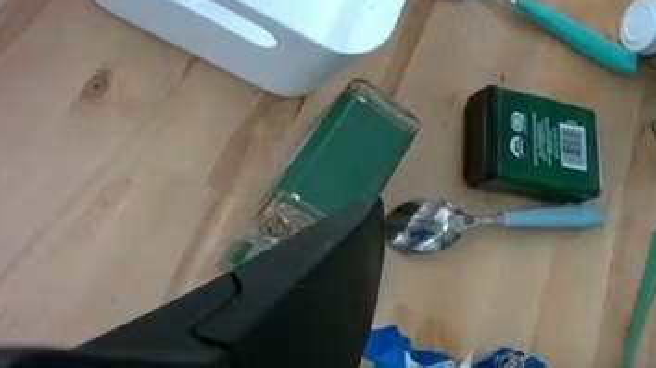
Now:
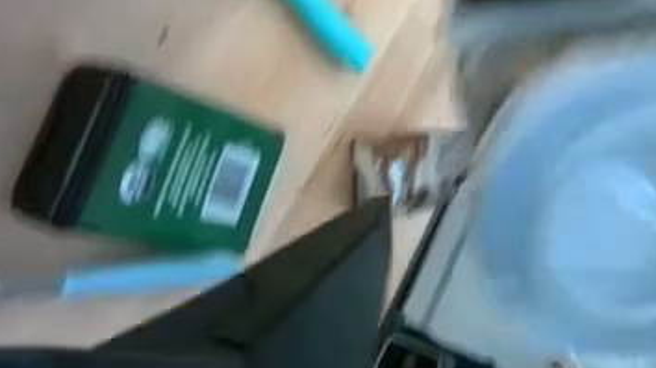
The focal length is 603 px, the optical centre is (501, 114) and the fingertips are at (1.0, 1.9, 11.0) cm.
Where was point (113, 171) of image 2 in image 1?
[504, 140]
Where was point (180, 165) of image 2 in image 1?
[538, 136]
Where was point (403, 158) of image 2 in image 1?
out of view
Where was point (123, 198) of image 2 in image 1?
[514, 155]
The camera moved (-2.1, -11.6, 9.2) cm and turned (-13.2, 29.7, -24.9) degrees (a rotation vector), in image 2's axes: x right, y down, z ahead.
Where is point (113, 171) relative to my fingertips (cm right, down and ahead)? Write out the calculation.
Match in image 1: (504, 140)
Lens distortion: small
Corrected for the turn = (504, 140) rotated by (13.2, -29.7, 24.9) degrees = (188, -84)
Disparity in y = -84 − 171 = -255 px
Pixels from centre = -84 − 114 = -198 px
Depth = (focal length × move down − pixels from centre × move ahead) ÷ disparity = (603 × (-11.6) − (-198) × 9.2) ÷ (-255) = (-6994.8 − (-1821.6)) ÷ (-255) = -5173.2 ÷ (-255) = 20.3 cm
Right of the camera = (x − centre x) × depth ÷ focal length = (113 − 501) × 20.3 ÷ 603 = -13.1 cm
Down from the camera = (y − centre y) × depth ÷ focal length = (171 − 114) × 20.3 ÷ 603 = 1.9 cm
Offset = (right, down, depth) − fingertips = (-13.1, 1.9, 20.3) − (1.0, 1.9, 11.0) = (-14.1, 0.0, 9.3) cm
Between the fingers? no
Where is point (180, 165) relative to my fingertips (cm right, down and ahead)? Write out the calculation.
Match in image 1: (538, 136)
Lens distortion: small
Corrected for the turn = (538, 136) rotated by (13.2, -29.7, 24.9) degrees = (230, -68)
Disparity in y = -68 − 165 = -233 px
Pixels from centre = -68 − 114 = -182 px
Depth = (focal length × move down − pixels from centre × move ahead) ÷ disparity = (603 × (-11.6) − (-182) × 9.2) ÷ (-233) = (-6994.8 − (-1674.4)) ÷ (-233) = -5320.4 ÷ (-233) = 22.8 cm
Right of the camera ≈ -12.3 cm
Down from the camera ≈ 1.9 cm
Offset = (right, down, depth) − fingertips = (-12.3, 1.9, 22.8) − (1.0, 1.9, 11.0) = (-13.3, 0.0, 11.8) cm
Between the fingers? no
